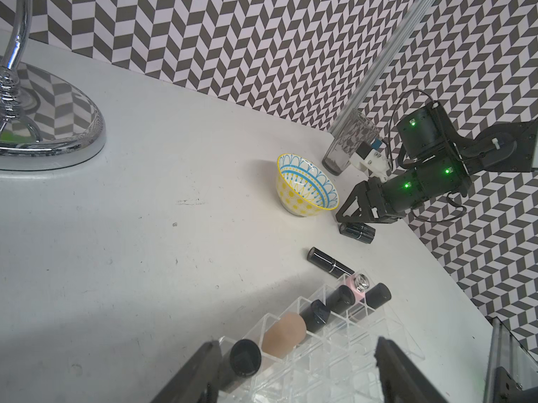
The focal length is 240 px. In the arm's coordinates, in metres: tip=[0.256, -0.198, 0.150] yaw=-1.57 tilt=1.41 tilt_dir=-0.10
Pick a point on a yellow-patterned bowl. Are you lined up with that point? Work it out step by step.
Yellow-patterned bowl: at (296, 200)
Spot straight below the gripper: below the picture
Gap right in the picture ≈ 0.068 m
Gap up in the picture ≈ 0.252 m
Picture right, in the arm's axes = (cos(yaw), sin(yaw)) = (cos(-1.57), sin(-1.57)) = (0.001, -1.000)
Picture up, in the arm's axes = (-sin(yaw), cos(yaw)) = (1.000, 0.001)
Move = gap right × picture right + gap up × picture up = 0.068 × (0.001, -1.000) + 0.252 × (1.000, 0.001) = (0.252, -0.068) m
New position = tip + move = (0.256, -0.198) + (0.252, -0.068) = (0.508, -0.266) m
Length of the move = √(0.252² + (-0.068)²) = 0.261 m
Lined up (within 0.02 m)? 0.261 ≥ 0.02, so no
